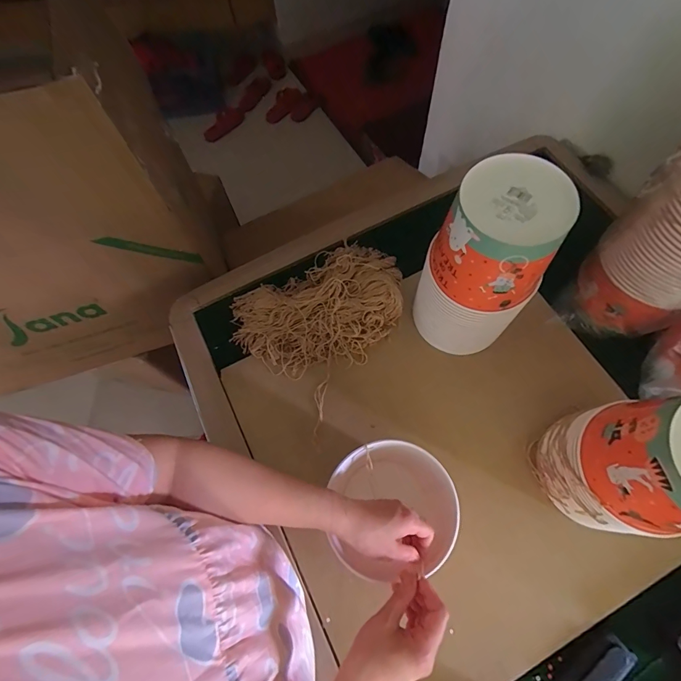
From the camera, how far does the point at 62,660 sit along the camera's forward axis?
0.199 m

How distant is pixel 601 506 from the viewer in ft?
1.528

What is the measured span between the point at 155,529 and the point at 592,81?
127.1 centimetres

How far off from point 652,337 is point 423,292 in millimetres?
371

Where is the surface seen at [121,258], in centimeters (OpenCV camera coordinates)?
(-41.5, -15.6, 71.8)

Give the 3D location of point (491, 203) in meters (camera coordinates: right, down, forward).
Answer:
(0.173, -0.156, 0.433)

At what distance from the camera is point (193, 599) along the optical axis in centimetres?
28.3

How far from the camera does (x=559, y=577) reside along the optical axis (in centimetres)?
53.0

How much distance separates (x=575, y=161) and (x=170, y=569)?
40.18 inches

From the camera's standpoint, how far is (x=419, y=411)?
0.650 m

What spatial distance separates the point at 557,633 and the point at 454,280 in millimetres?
495

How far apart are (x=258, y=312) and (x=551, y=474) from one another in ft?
1.745

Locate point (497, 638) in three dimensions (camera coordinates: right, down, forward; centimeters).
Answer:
(21.2, 40.1, 51.0)

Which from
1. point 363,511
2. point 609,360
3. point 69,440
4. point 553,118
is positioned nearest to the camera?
point 69,440

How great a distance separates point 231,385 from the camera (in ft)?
2.197

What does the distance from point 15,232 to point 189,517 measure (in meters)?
0.607

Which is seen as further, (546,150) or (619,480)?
(546,150)

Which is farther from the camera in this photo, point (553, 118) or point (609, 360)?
point (553, 118)

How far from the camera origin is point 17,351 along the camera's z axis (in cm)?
85.5

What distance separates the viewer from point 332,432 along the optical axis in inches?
25.09

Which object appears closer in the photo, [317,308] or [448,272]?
[448,272]

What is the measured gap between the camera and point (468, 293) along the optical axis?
50.0 centimetres

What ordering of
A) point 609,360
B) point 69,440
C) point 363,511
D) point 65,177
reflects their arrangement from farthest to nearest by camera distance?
point 609,360
point 65,177
point 363,511
point 69,440
